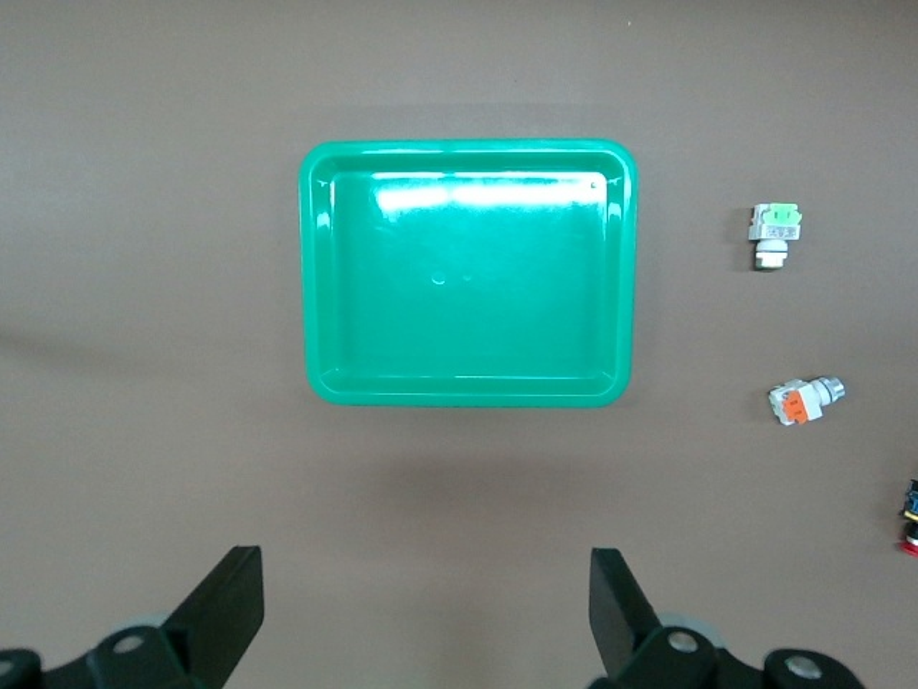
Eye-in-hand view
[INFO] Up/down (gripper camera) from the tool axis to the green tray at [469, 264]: Up
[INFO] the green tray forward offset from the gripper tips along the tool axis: 42.7 centimetres
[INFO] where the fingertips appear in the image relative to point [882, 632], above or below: Above
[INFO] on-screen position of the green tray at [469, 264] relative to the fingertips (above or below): Above
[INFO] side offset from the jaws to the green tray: Right by 1.6 centimetres
